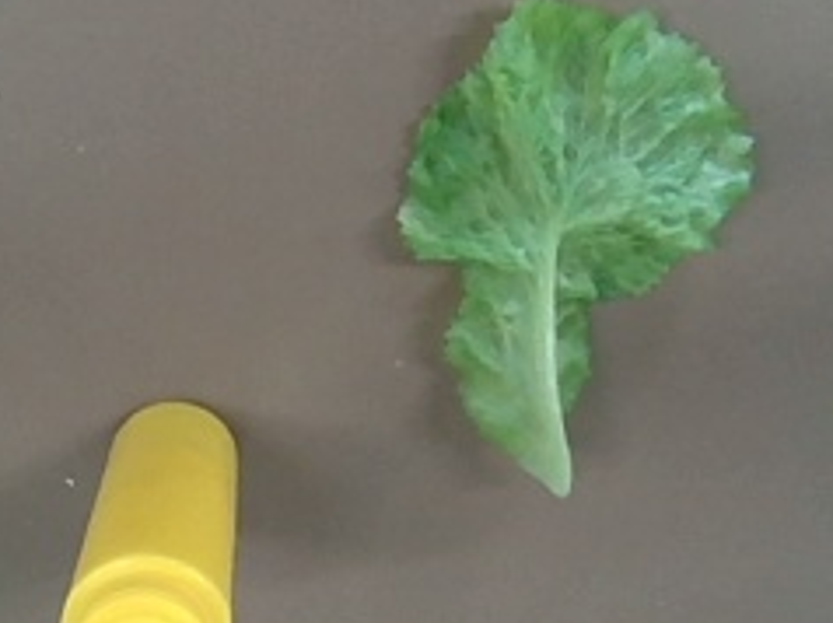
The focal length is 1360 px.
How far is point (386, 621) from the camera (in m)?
0.534
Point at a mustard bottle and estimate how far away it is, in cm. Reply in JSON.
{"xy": [152, 589], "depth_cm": 36.5}
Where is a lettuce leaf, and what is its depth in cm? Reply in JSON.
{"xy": [586, 159], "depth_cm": 47.1}
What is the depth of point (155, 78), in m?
0.474
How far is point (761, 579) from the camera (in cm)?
53.6
